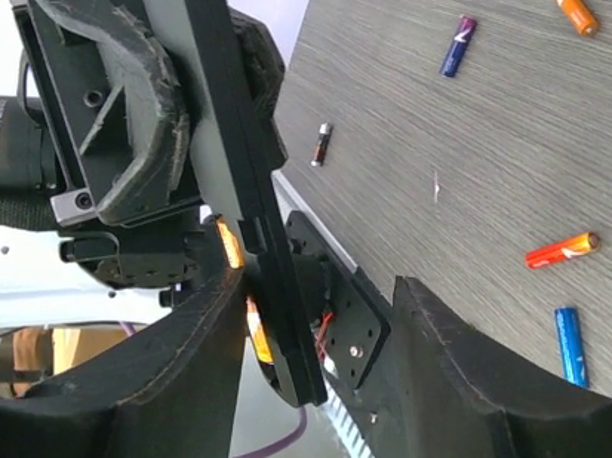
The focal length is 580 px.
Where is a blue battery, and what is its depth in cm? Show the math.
Location: (467, 24)
Edge pixels: (447, 77), (470, 17)
Size in pixels = √((470 − 447)² + (77 − 17)²) = 64 px
Real size ≈ 4.3 cm
Depth = focal length × real size ÷ size in pixels = 580 × 4.3 ÷ 64 = 39.0 cm
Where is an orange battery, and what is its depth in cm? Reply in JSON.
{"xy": [580, 14], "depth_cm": 31.8}
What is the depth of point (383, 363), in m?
0.444
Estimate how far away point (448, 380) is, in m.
0.087
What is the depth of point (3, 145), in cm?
25.1
